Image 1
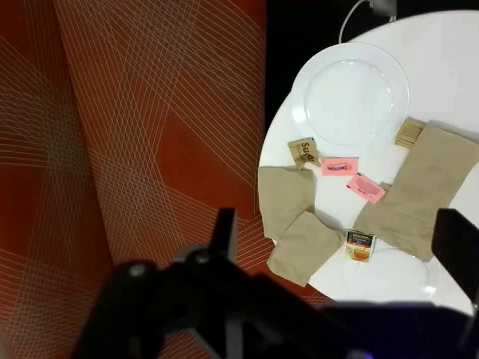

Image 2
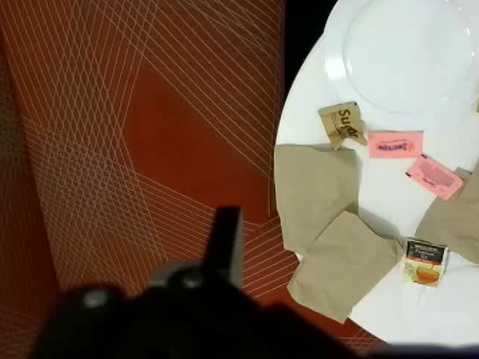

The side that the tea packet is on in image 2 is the right.
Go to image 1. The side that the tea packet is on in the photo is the right.
